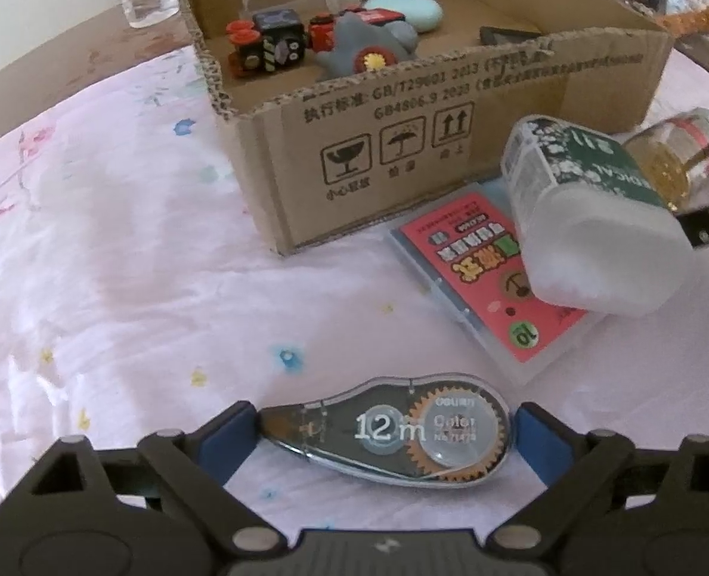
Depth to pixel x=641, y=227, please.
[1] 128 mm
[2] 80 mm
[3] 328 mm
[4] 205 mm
1
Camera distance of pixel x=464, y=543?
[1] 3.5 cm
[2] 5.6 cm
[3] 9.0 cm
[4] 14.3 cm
2
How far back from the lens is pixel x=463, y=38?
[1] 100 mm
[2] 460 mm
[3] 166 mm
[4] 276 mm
4
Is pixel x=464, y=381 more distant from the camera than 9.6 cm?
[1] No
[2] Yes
2
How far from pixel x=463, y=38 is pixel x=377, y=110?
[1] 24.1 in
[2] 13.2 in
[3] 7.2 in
3
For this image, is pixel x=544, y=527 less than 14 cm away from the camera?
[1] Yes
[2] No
1
